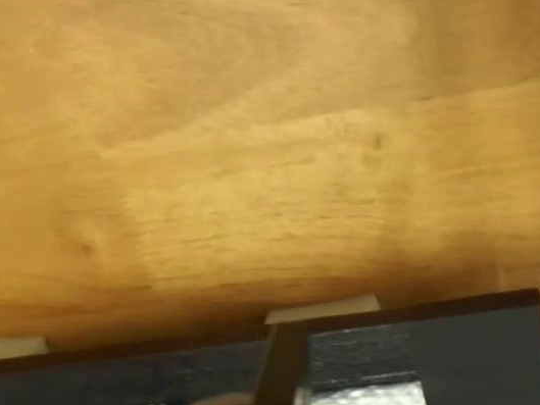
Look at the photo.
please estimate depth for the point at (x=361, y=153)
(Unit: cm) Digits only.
30.8

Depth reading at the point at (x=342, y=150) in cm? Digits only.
30.9

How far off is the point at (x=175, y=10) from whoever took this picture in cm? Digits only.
30.5

